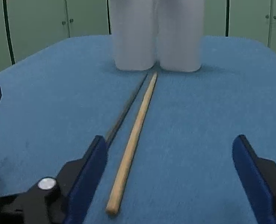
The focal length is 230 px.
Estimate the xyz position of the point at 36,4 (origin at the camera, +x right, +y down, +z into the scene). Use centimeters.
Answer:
(-73.4, -70.9, 133.4)

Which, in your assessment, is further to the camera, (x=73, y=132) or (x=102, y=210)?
(x=73, y=132)

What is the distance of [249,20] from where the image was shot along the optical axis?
1.51 meters

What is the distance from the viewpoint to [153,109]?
0.24m

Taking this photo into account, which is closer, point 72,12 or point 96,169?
point 96,169

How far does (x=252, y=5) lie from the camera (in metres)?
1.43

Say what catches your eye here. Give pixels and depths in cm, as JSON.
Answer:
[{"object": "blue mat", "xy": [243, 122], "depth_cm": 20.8}, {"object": "thin dark chopstick", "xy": [129, 106], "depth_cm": 25.1}, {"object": "wooden chopstick", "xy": [134, 139], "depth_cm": 19.2}]

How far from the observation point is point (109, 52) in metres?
0.47

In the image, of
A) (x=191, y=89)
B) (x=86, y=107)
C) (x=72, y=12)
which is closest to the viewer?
(x=86, y=107)

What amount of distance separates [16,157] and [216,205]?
6.63 inches

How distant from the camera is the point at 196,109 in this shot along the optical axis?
0.24m

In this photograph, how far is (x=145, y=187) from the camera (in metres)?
0.15

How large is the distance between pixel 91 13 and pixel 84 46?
4.479 feet

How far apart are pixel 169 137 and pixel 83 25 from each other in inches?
68.00

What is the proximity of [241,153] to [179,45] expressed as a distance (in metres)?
0.26

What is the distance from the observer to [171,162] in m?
0.17

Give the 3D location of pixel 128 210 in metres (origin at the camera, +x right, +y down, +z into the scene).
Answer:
(-0.007, 0.063, 0.136)

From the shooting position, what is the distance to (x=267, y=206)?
6.4 cm
